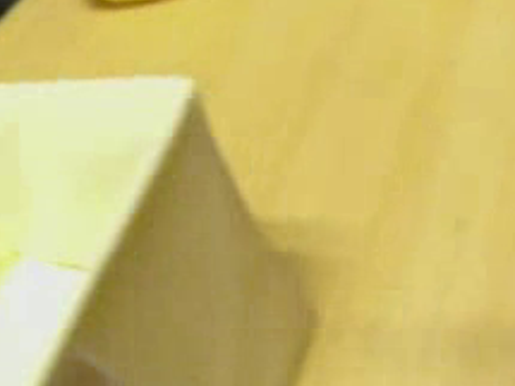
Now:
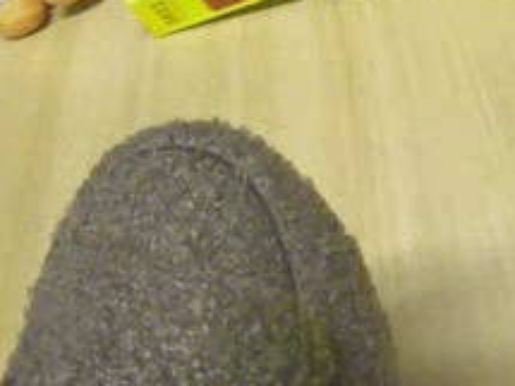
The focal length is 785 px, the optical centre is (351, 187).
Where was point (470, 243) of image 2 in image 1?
out of view
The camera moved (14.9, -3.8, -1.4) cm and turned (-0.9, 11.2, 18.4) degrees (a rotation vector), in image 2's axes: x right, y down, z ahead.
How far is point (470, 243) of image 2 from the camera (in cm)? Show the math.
Match in image 1: out of view, so can't triangulate
Depth: about 38.2 cm
